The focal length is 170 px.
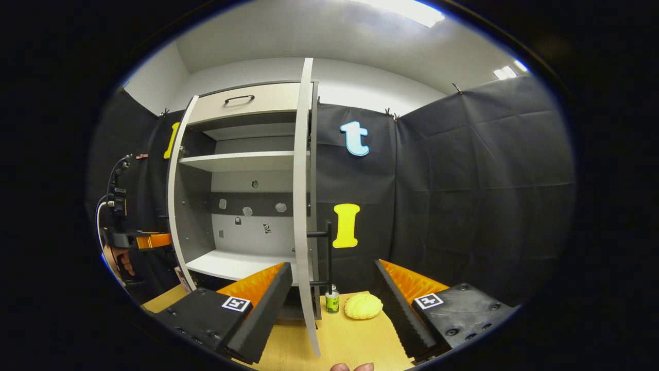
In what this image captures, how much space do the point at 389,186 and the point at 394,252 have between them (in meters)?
0.529

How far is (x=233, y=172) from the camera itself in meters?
0.698

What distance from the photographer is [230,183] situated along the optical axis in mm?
691

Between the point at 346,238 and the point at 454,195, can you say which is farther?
the point at 346,238

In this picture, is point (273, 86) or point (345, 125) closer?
point (273, 86)

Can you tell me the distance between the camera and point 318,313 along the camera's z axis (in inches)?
16.08

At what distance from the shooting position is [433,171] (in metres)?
0.834

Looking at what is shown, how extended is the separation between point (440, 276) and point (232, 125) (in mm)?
1296

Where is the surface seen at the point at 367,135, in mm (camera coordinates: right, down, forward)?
(259, -424, 1087)

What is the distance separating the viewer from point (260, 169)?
66.1cm

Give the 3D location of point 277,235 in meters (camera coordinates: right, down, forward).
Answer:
(-0.252, 0.247, 0.727)

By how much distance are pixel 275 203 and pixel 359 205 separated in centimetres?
52.3

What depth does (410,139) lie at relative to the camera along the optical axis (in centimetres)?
102.1

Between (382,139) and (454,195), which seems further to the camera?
(382,139)

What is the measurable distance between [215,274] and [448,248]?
1.057m

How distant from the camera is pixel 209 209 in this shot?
641 millimetres

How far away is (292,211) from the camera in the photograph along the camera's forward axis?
75.0cm
